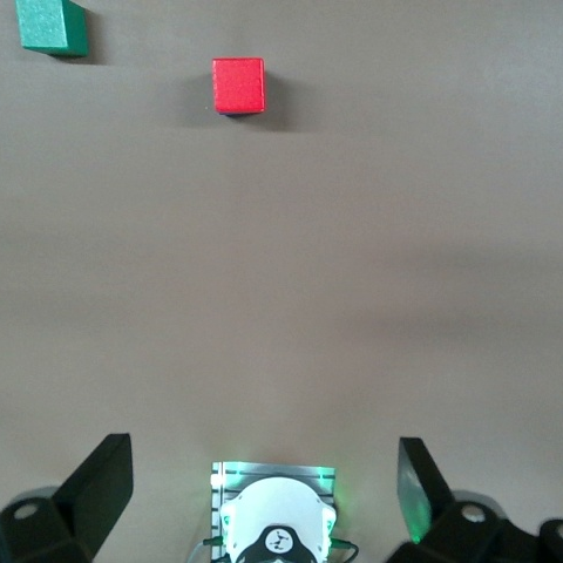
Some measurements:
Relative to my fingers, the red block is on my left.
The remaining forward travel before the fingers are even with the red block is 32.4 centimetres.
The end-effector-frame vertical offset from the gripper line to the red block comes out to 22.5 centimetres up.
